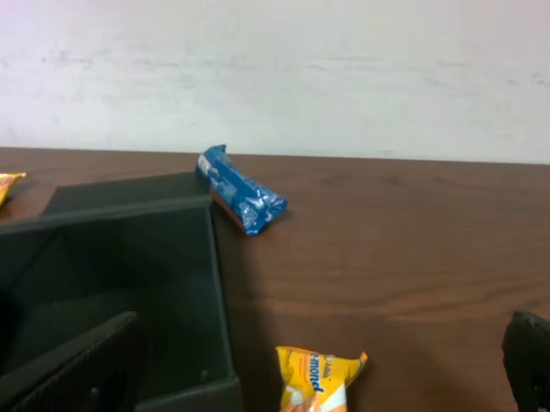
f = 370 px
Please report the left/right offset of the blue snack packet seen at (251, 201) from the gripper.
8.1 centimetres left, approximately.

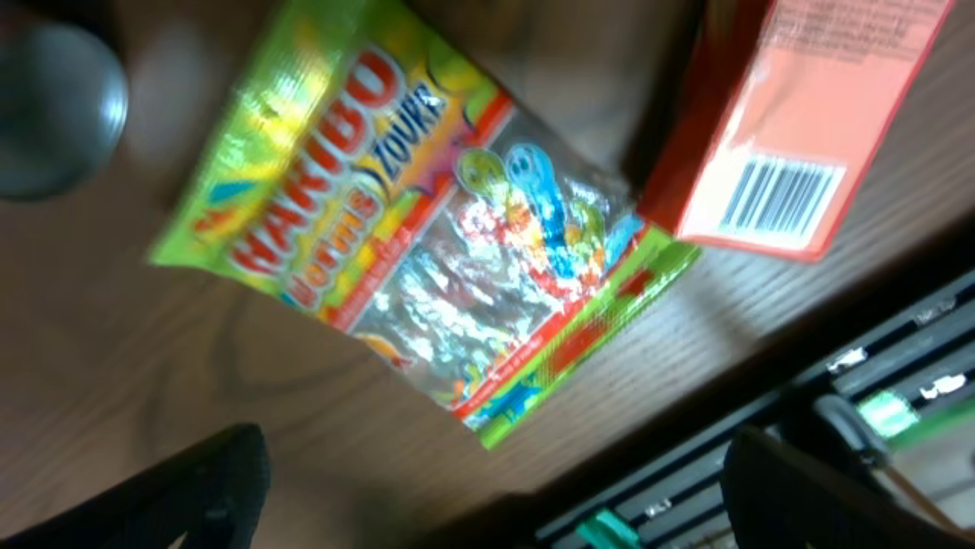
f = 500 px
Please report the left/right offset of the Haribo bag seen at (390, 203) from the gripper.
3.9 centimetres left, approximately.

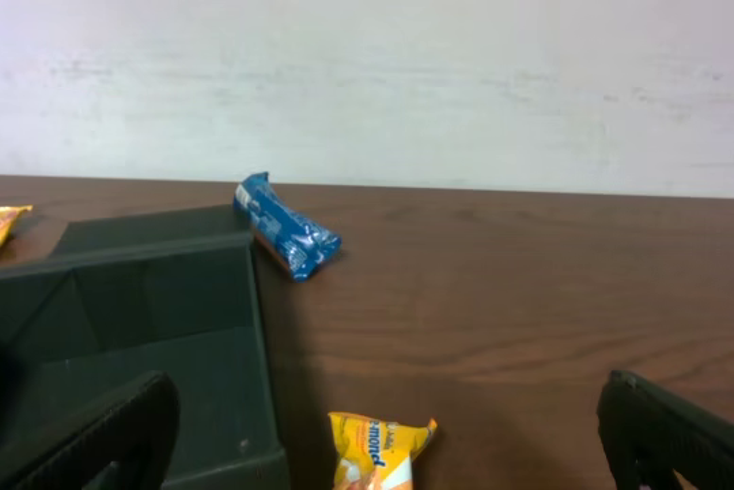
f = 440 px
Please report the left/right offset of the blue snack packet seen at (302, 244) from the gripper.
7.8 centimetres left, approximately.

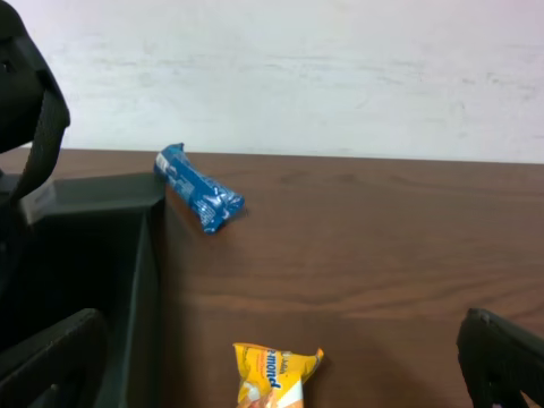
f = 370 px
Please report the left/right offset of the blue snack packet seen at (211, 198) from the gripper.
7.9 centimetres left, approximately.

